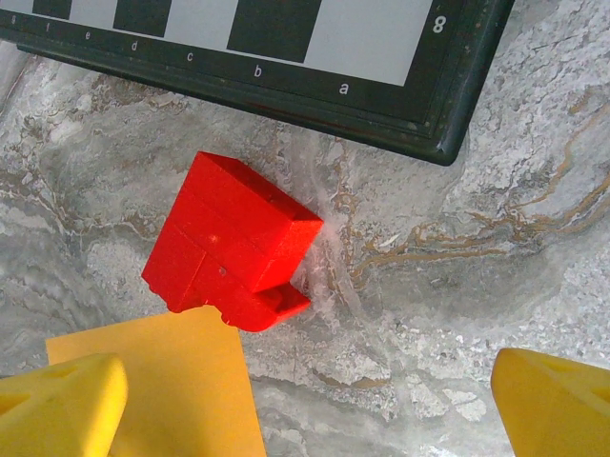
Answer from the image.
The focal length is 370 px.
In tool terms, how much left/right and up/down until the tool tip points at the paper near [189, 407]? 0.073m left and 0.125m down.
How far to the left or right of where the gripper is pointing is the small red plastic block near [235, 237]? 0.033m left.
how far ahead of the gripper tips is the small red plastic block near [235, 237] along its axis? ~0.082m.
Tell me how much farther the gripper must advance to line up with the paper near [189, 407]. ~0.091m.
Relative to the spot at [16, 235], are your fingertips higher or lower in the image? Lower.
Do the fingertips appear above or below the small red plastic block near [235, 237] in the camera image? Below.
